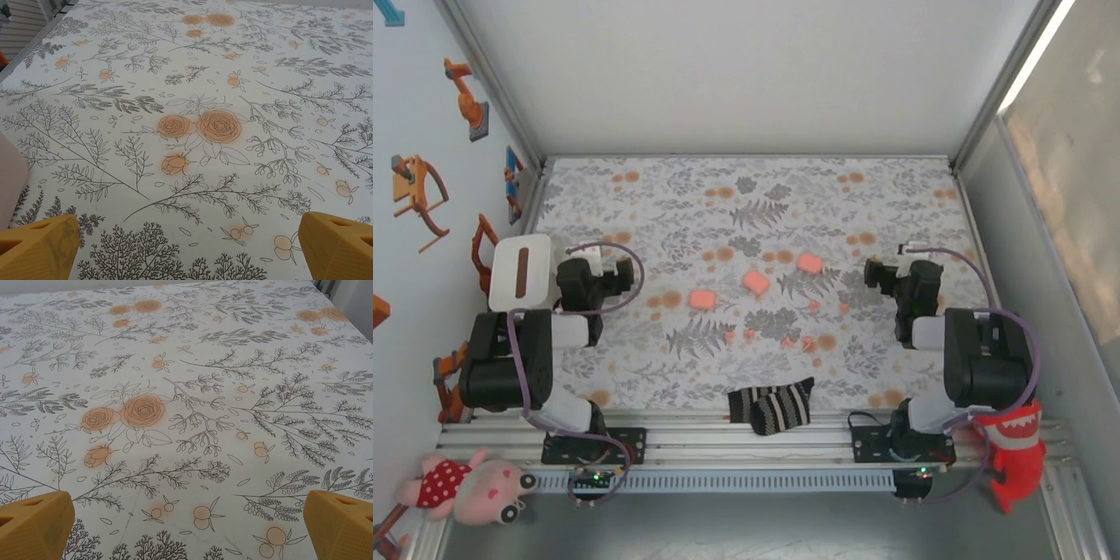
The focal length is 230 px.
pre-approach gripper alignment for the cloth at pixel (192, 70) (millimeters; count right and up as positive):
+6, +32
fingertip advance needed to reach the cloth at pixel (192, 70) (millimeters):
196
